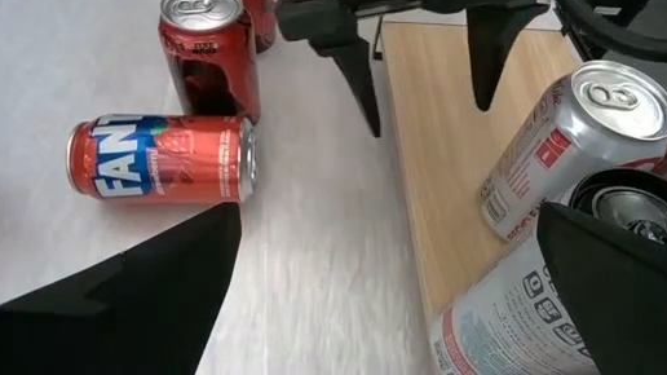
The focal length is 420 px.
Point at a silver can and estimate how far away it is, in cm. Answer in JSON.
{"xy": [600, 124], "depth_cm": 19.9}
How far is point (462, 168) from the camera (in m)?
0.327
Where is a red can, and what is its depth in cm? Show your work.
Position in the image: (141, 157)
Edge pixels: (66, 159), (255, 159)
Span in the image = 255 - 66 = 189 px
Actual span: about 12.5 cm
Distance from the camera = focal length * actual span / span in the image = 420 * 12.5 / 189 = 27.8 cm
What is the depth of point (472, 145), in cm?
34.1
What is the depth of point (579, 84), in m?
0.214
